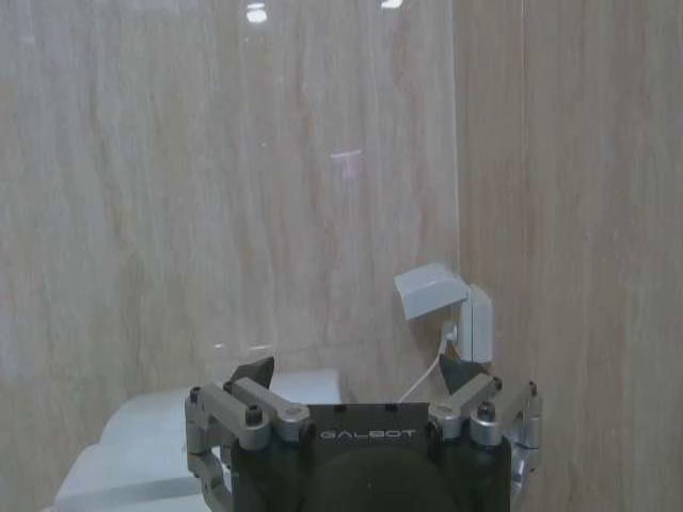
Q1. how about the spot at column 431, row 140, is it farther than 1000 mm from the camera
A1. no

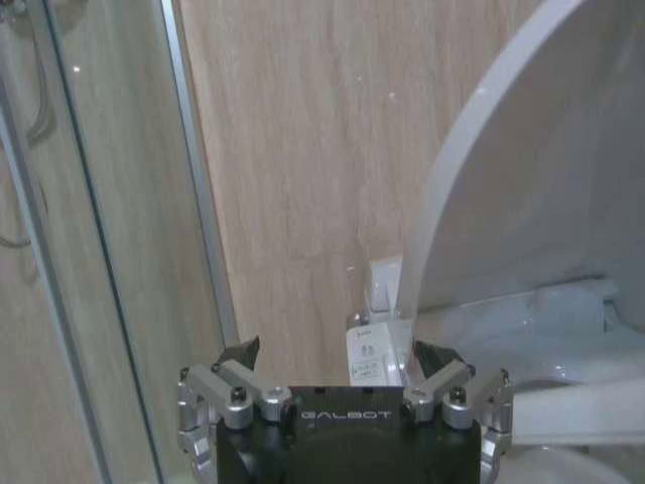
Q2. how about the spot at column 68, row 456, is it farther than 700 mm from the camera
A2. yes

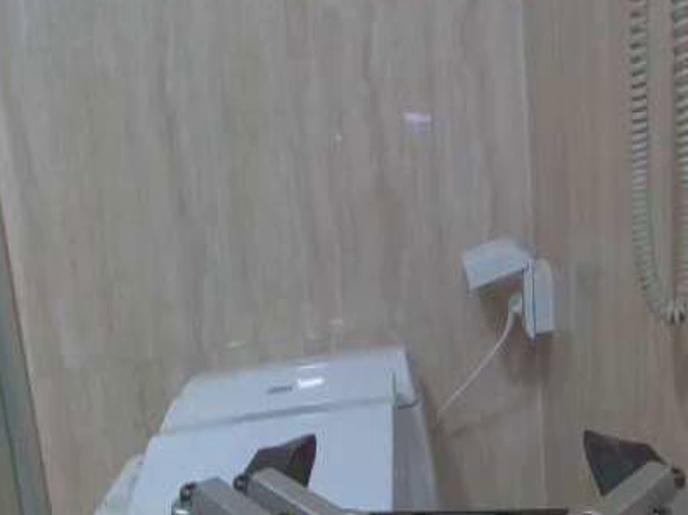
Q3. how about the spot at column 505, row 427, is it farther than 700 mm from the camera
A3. yes

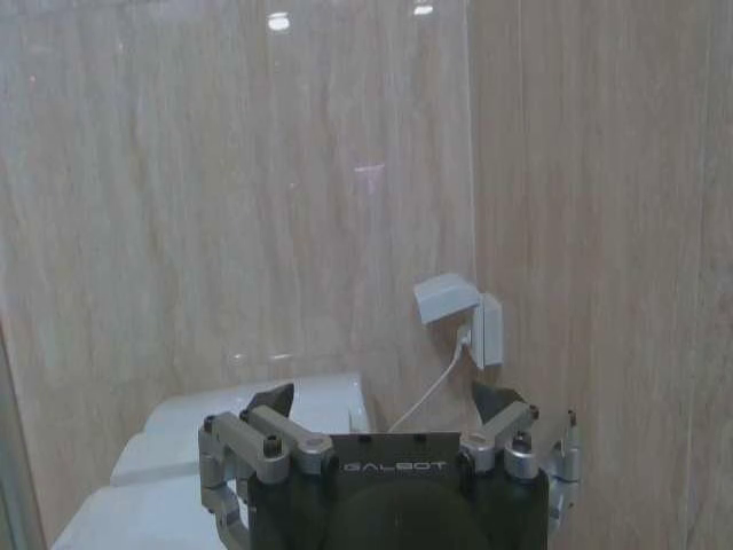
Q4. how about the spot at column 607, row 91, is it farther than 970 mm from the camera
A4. no

